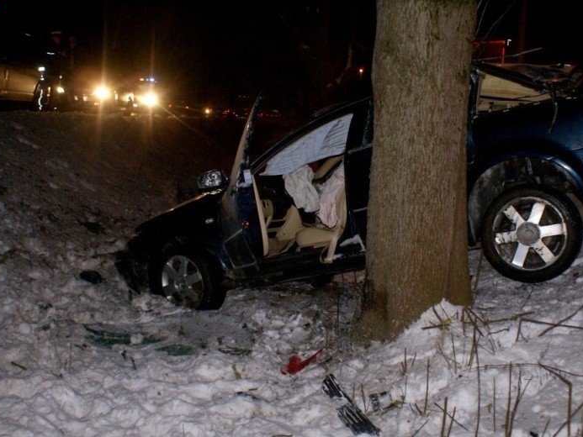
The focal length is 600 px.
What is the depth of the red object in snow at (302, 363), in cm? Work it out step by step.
Edges: (281, 372), (322, 349)
True size ≈ 35.4 cm
Size in pixels = √((322 - 281)² + (372 - 349)²) = 47 px
Distance = focal length · true size / size in pixels = 600 · 35.4 / 47 = 451.9 cm
